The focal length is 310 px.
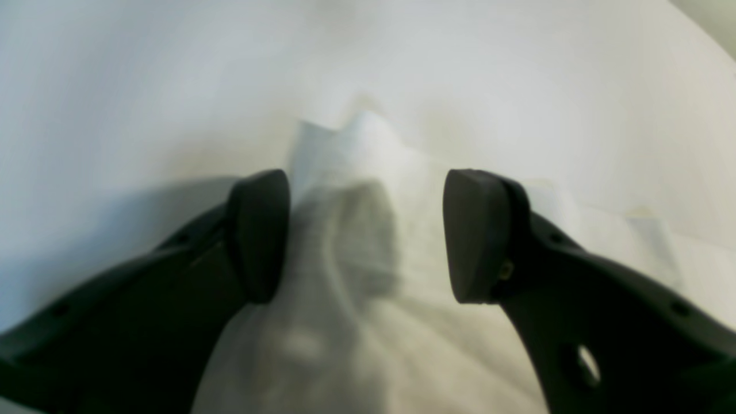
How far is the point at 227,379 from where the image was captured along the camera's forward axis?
10.1 centimetres

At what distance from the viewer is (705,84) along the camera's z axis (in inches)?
11.52

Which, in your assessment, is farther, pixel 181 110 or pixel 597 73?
pixel 597 73

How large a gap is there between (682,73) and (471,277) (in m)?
0.35

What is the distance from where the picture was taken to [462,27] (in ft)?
0.65

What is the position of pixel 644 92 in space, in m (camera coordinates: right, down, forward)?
(0.214, -0.093, 0.244)

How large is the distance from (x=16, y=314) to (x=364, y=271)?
109 mm

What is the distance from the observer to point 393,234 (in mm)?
133

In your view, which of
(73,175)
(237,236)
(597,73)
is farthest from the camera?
(597,73)

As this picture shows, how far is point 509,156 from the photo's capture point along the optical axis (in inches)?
6.76

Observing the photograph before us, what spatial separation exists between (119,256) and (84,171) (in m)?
0.03

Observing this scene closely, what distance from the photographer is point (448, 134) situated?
0.16 metres

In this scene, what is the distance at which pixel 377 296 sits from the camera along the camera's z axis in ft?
0.40

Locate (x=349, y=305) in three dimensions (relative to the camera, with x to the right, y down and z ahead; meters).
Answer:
(-0.009, 0.036, 0.118)

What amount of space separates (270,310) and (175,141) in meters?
0.08

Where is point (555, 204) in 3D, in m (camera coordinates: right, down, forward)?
(0.098, -0.003, 0.169)

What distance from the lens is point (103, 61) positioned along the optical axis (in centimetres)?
12.6

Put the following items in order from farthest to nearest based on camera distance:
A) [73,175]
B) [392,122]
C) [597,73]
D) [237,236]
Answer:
[597,73], [392,122], [73,175], [237,236]

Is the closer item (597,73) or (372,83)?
(372,83)

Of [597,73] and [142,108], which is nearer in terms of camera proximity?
[142,108]

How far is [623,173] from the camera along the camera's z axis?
19.7cm

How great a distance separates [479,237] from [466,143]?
0.10 metres

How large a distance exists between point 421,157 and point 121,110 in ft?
0.42
